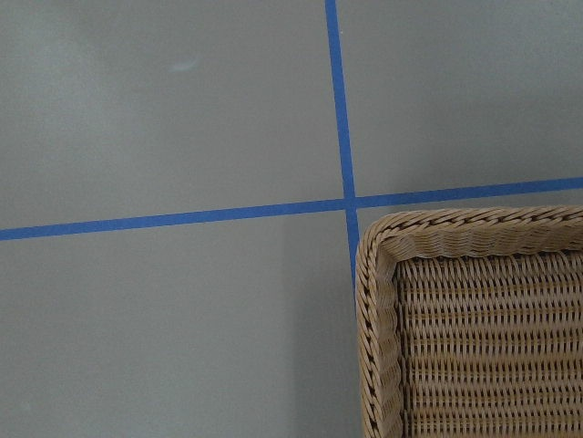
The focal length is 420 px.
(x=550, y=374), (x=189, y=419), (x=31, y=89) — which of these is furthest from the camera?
(x=31, y=89)

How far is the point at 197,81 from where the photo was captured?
0.407 metres

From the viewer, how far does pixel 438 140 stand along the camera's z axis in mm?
388

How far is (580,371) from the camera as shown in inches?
13.60

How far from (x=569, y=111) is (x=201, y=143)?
34.0cm

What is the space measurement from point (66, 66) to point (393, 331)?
39.9 centimetres

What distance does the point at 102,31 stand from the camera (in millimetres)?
417

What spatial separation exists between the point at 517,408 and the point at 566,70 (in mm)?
302

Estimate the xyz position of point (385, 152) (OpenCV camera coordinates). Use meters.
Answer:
(0.087, -0.063, 0.390)

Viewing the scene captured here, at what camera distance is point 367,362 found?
1.018 ft

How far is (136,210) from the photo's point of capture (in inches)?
15.77

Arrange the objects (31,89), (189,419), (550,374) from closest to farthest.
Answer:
(550,374)
(189,419)
(31,89)

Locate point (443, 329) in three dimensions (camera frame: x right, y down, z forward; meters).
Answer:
(0.129, 0.092, 0.359)

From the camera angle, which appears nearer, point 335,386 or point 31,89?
point 335,386

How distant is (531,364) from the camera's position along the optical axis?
1.152 ft

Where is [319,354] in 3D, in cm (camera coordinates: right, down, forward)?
(2.5, 11.9, 37.8)

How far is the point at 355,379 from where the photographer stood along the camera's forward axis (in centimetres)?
37.4

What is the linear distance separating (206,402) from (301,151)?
0.804 ft

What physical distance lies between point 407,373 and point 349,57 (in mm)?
291

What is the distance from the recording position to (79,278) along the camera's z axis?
39.8 cm

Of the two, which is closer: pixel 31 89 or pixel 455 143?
pixel 455 143

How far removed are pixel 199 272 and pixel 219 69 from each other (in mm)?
194
